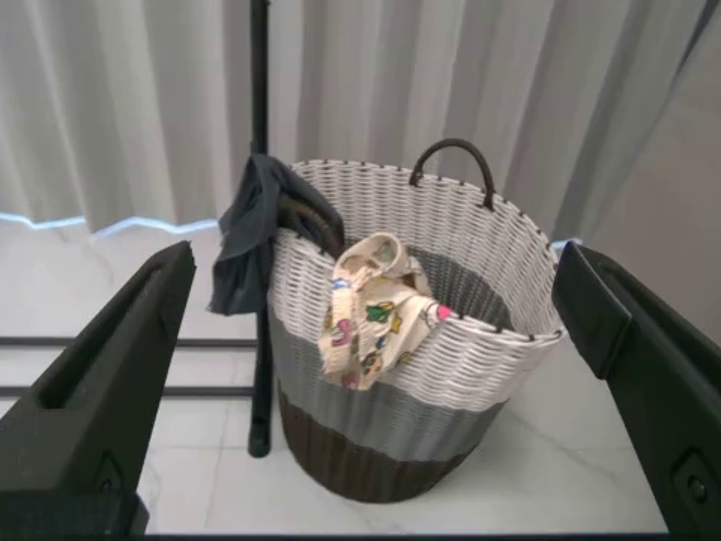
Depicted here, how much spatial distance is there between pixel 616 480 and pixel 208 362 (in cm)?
81.6

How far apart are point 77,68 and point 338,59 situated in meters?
0.67

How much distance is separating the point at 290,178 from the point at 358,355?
0.23 metres

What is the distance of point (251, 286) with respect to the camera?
632mm

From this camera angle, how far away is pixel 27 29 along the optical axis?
3.791ft

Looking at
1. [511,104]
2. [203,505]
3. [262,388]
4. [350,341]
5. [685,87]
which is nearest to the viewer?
[350,341]

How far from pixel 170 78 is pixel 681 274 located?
1307 millimetres

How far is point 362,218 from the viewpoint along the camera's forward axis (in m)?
0.89

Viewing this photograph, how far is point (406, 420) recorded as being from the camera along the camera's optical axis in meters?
0.64

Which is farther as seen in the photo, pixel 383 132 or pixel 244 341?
pixel 383 132

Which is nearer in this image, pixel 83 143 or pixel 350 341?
pixel 350 341

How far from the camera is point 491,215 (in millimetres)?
745

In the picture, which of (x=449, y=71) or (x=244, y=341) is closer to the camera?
(x=244, y=341)

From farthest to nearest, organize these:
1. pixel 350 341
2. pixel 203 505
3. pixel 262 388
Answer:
pixel 262 388
pixel 203 505
pixel 350 341

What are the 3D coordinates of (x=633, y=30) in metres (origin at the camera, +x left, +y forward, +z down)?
(-0.714, 1.291, -0.630)

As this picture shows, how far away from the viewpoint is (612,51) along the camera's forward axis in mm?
1305

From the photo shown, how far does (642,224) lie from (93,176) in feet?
4.79

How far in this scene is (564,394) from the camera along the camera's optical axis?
3.438 feet

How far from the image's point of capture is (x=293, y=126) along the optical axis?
1.29m

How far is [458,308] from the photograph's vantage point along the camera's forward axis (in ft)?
2.81

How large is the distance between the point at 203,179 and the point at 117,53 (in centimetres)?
38.7

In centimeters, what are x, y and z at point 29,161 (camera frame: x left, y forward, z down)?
(93.6, 131.5, -30.8)

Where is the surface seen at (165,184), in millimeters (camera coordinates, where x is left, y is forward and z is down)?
(566, 1381, -251)
